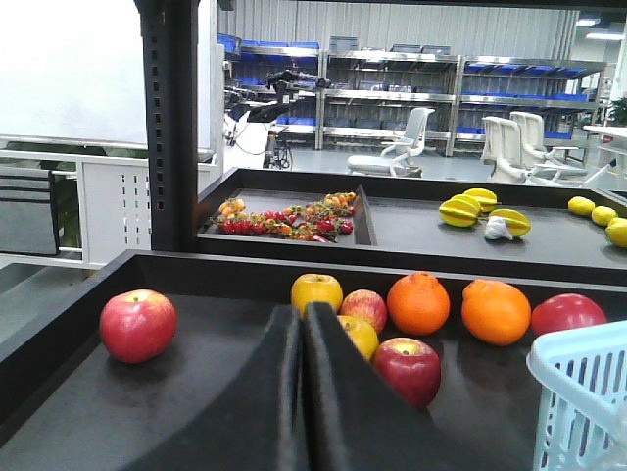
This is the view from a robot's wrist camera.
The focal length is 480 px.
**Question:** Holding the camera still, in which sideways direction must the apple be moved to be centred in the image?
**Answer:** Right.

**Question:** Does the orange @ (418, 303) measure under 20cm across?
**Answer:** Yes.

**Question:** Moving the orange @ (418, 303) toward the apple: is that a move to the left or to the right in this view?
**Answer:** Left.

